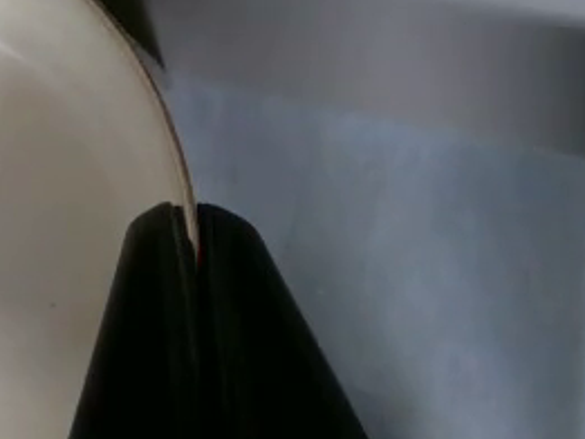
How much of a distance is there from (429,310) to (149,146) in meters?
0.589

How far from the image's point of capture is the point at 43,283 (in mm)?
165

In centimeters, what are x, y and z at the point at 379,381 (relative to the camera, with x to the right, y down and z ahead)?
(7.8, 15.2, 71.3)

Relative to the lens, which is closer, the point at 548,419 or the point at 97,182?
the point at 97,182

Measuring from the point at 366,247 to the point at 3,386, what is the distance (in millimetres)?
562

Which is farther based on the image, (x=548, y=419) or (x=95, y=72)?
(x=548, y=419)

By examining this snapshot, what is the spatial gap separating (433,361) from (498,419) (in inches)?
2.89

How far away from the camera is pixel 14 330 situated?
0.546 ft

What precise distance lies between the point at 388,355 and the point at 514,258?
13.8 cm

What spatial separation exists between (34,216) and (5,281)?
0.018m

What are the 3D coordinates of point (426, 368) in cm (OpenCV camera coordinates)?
(11.9, 13.7, 70.7)

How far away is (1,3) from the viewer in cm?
15.4

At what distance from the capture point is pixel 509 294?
27.30 inches

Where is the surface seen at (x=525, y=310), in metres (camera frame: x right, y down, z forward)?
(0.197, 0.080, 0.693)

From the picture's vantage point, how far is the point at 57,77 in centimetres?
15.8

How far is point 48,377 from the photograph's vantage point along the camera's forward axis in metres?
0.165

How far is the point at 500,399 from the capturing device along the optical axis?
0.698 meters

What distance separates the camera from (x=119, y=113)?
0.151 m

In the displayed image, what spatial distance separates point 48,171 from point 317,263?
567 millimetres

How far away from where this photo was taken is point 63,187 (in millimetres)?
161
